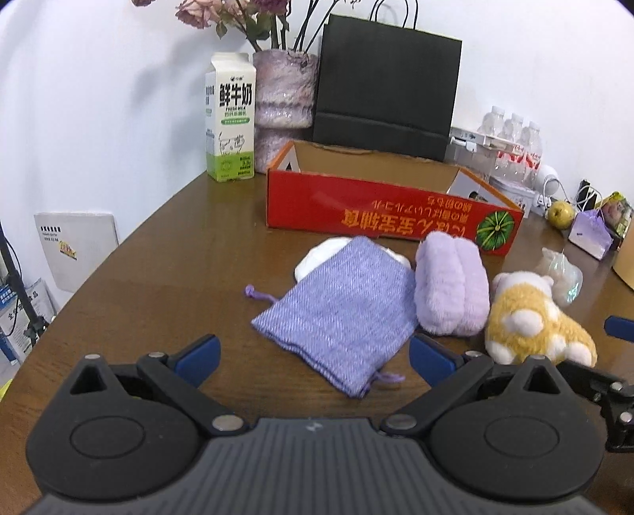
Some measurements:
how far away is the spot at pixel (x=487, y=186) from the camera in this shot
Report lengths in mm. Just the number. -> 404
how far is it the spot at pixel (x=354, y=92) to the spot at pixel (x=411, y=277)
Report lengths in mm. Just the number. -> 376
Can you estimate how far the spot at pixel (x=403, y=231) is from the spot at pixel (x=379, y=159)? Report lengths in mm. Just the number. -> 226
